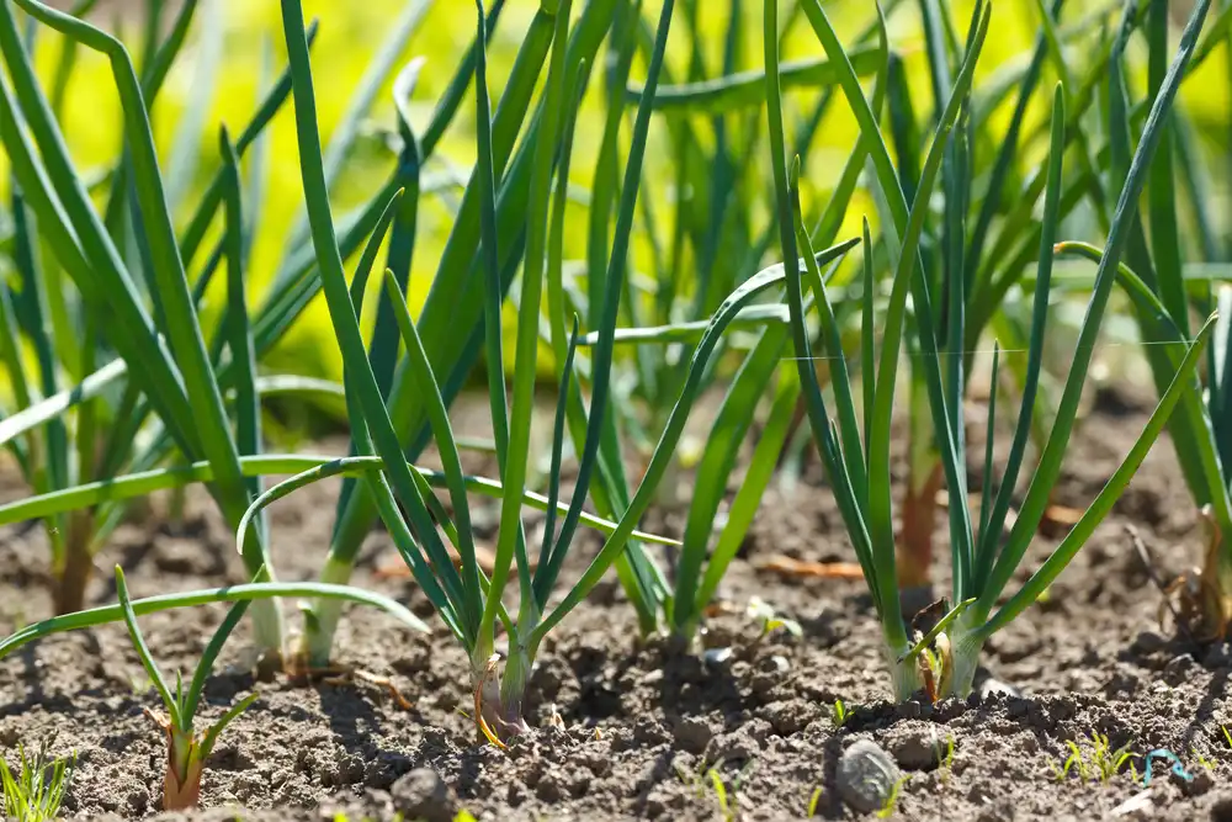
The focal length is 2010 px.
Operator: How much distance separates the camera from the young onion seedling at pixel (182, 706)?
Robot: ~93.0 centimeters.
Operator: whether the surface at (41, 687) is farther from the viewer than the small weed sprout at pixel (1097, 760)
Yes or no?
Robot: Yes.
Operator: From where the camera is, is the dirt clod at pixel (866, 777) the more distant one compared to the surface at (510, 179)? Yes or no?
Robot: No.
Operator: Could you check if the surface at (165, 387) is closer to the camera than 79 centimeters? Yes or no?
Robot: No.
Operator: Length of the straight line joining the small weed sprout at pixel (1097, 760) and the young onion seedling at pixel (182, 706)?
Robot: ~42.2 centimeters.
